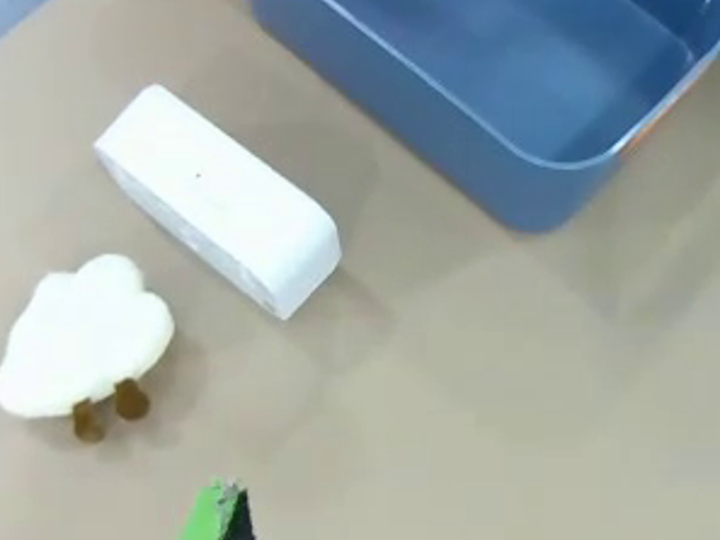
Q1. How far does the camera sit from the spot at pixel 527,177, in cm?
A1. 43.0 cm from the camera.

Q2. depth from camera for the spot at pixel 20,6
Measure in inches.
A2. Its depth is about 66.6 in.

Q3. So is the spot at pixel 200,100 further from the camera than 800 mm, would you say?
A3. no

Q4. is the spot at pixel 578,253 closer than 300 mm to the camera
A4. no

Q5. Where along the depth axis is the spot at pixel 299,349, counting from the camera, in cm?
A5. The depth is 47.8 cm.

